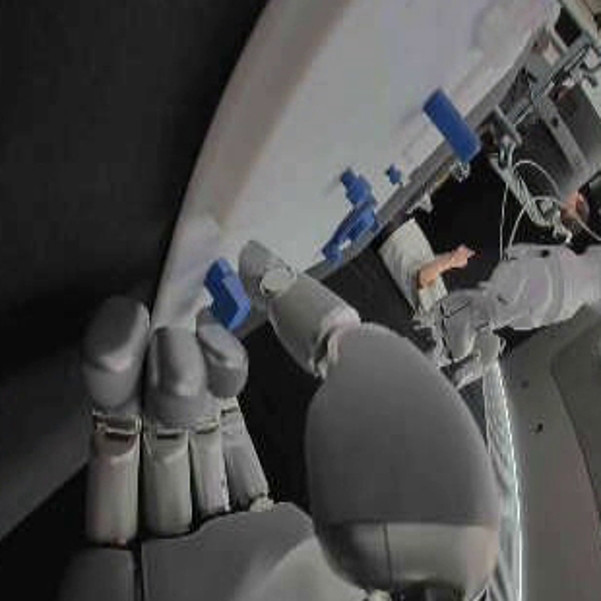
Point (x=218, y=142) and point (x=415, y=103) differ in depth, and the closer of them is point (x=218, y=142).
Point (x=411, y=227) and point (x=320, y=220) differ in depth, and the closer of them is point (x=320, y=220).
Point (x=276, y=431) and point (x=417, y=86) differ in depth, and the closer of them is point (x=417, y=86).
The distance between the lens and point (x=113, y=510) is 6 cm.
The segment joining point (x=218, y=142) and point (x=415, y=103) has a length of 11 cm.
